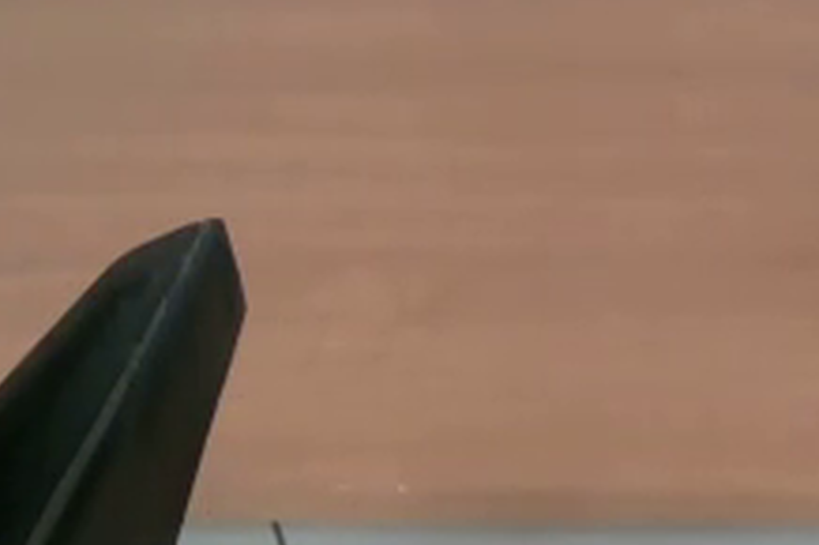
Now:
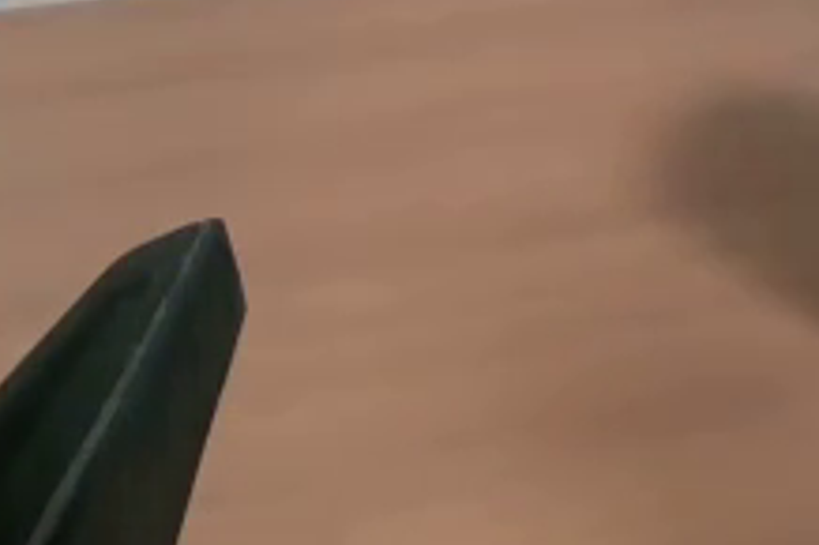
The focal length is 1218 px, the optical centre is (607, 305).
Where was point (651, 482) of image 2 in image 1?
out of view
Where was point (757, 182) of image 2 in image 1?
out of view
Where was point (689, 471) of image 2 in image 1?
out of view
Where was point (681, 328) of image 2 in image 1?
out of view
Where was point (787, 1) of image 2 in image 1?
out of view
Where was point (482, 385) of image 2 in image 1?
out of view
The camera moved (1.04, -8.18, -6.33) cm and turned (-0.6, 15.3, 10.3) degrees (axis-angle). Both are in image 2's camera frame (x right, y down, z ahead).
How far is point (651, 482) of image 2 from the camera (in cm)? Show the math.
In image 1: out of view, so can't triangulate
Estimated depth ≈ 51.0 cm
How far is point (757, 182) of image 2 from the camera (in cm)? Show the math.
In image 1: out of view, so can't triangulate
Estimated depth ≈ 67.2 cm
